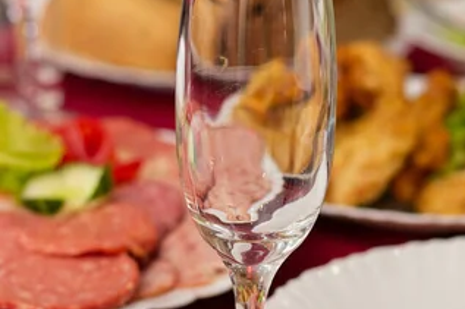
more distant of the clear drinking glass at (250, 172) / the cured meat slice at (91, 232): The cured meat slice.
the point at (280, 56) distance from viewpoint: 718 mm.
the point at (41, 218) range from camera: 884 mm.
